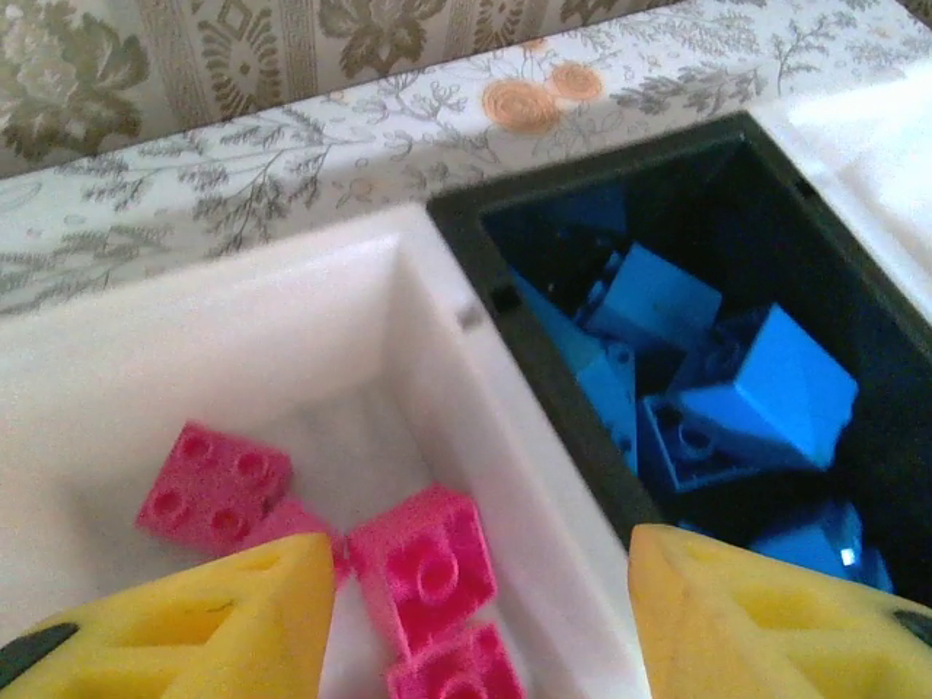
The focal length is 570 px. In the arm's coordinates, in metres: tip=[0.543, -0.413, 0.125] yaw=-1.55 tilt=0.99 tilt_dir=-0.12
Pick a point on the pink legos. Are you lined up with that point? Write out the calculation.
Pink legos: at (424, 559)
Where the gripper would land, going straight down: (434, 598)
Error right in the picture: about -0.003 m
Error up in the picture: about 0.009 m
Picture right, in the arm's axes = (cos(yaw), sin(yaw)) = (cos(-1.55), sin(-1.55)) = (0.021, -1.000)
Picture up, in the arm's axes = (-sin(yaw), cos(yaw)) = (1.000, 0.021)
Move = error right * picture right + error up * picture up = -0.003 * (0.021, -1.000) + 0.009 * (1.000, 0.021) = (0.009, 0.003) m
Goal = tip + move = (0.543, -0.413) + (0.009, 0.003) = (0.552, -0.410) m
Distance to move = sqrt(0.009^2 + 0.003^2) = 0.009 m
Lined up (within 0.02 m)? 0.009 < 0.02, so yes
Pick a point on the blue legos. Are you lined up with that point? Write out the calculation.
Blue legos: at (757, 379)
Where the gripper would land, going straight down: (434, 598)
Error right in the picture: about 0.087 m
Error up in the picture: about 0.055 m
Picture right, in the arm's axes = (cos(yaw), sin(yaw)) = (cos(-1.55), sin(-1.55)) = (0.021, -1.000)
Picture up, in the arm's axes = (-sin(yaw), cos(yaw)) = (1.000, 0.021)
Move = error right * picture right + error up * picture up = 0.087 * (0.021, -1.000) + 0.055 * (1.000, 0.021) = (0.057, -0.086) m
Goal = tip + move = (0.543, -0.413) + (0.057, -0.086) = (0.600, -0.499) m
Distance to move = sqrt(0.057^2 + (-0.086)^2) = 0.103 m
Lined up (within 0.02 m)? 0.103 >= 0.02, so no
